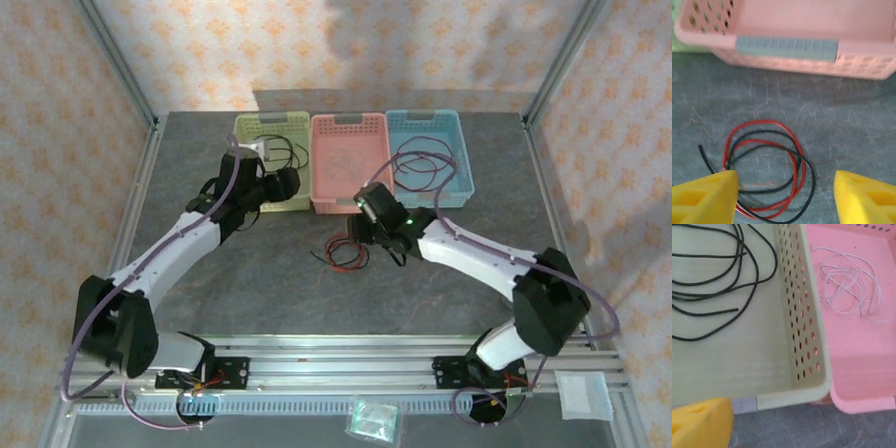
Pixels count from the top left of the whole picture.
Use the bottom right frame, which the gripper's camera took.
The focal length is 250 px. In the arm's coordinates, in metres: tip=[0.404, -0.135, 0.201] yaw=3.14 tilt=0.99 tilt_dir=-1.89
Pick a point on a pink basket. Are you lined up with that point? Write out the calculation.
Pink basket: at (867, 401)
Spot straight below the gripper: (740, 429)
Offset right in the picture ~ 0.094 m
Offset up in the picture ~ 0.020 m
Picture right, in the arm's axes = (cos(yaw), sin(yaw)) = (cos(3.14), sin(3.14)) = (-1.000, 0.002)
Picture up, in the arm's axes = (-sin(yaw), cos(yaw)) = (-0.002, -1.000)
Move = offset right * picture right + offset up * picture up = 0.094 * (-1.000, 0.002) + 0.020 * (-0.002, -1.000) = (-0.094, -0.020) m
Target = tip + move = (0.404, -0.135) + (-0.094, -0.020) = (0.310, -0.155) m
Length of the move = sqrt((-0.094)**2 + (-0.020)**2) = 0.096 m
Lined up (within 0.02 m)? 0.096 >= 0.02, so no
